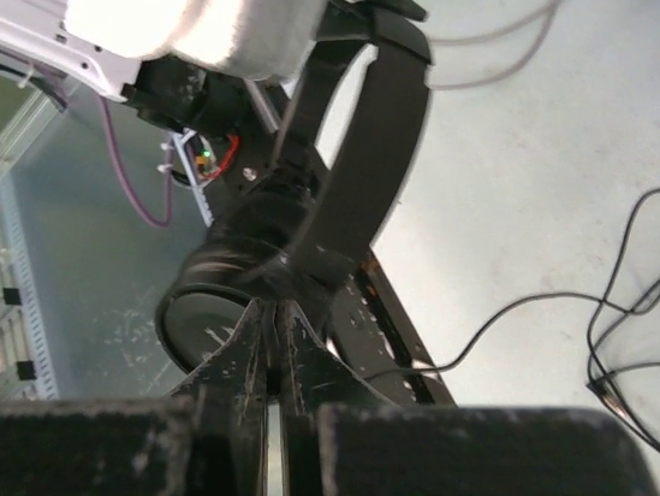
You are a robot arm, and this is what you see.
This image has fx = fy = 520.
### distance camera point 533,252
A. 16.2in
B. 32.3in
A

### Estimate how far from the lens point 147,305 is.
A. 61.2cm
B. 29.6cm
A

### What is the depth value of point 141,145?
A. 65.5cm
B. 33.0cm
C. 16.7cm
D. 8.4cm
A

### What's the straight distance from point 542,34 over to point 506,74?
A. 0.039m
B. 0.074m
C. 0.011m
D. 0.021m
A

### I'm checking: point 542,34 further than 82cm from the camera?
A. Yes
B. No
B

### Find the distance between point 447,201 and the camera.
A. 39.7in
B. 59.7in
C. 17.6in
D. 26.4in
C

